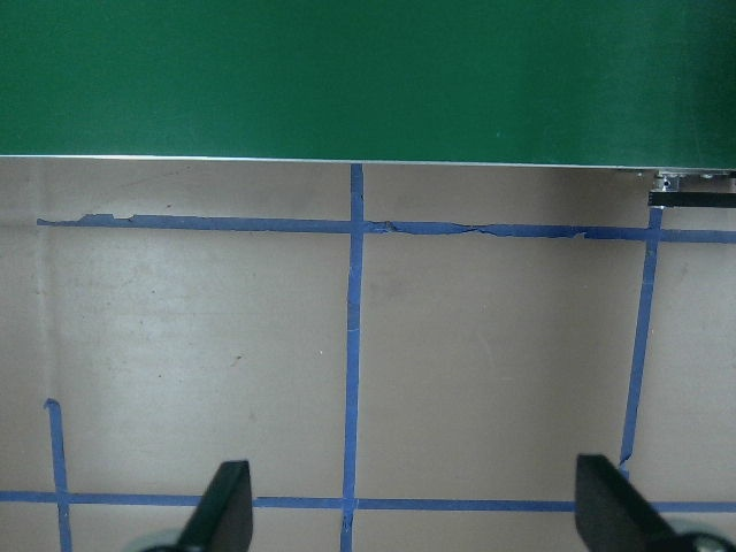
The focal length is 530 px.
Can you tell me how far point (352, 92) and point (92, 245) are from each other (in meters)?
0.244

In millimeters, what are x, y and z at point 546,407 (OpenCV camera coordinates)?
(150, 112, 454)

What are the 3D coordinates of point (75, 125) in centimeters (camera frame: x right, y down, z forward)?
(-18.7, -9.5, 33.8)

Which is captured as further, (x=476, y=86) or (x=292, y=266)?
(x=292, y=266)

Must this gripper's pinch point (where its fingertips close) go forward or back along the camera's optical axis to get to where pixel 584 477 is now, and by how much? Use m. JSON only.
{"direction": "back", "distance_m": 0.021}

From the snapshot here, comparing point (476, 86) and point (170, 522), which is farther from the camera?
point (170, 522)

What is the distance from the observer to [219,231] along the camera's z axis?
1.388ft

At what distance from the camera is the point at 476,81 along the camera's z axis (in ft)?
1.104

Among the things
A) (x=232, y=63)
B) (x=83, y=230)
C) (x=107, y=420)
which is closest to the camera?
(x=232, y=63)

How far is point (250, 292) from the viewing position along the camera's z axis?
0.432m

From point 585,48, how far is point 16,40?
0.355 meters

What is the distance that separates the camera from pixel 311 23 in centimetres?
33.1

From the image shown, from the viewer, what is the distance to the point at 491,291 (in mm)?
435

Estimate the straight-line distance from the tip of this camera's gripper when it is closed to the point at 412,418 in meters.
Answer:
0.301

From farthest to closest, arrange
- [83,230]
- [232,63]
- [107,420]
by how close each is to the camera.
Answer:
[107,420]
[83,230]
[232,63]

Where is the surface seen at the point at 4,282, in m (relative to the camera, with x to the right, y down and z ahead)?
(-0.294, 0.005, 0.427)

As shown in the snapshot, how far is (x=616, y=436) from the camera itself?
18.10 inches

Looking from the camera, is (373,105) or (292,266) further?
(292,266)

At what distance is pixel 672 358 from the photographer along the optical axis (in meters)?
0.448

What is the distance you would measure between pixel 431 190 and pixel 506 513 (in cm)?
29.0

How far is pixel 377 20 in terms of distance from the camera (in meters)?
0.331

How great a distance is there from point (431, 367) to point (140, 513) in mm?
284

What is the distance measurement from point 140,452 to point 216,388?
0.089m

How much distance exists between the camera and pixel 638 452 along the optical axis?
0.463 m

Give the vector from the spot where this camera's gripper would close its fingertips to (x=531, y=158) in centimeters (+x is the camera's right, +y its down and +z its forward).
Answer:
(9.2, -13.3, 18.3)

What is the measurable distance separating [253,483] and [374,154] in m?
0.302

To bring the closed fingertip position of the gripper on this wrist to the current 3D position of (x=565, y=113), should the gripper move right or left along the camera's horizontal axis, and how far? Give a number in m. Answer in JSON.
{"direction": "right", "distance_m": 0.112}
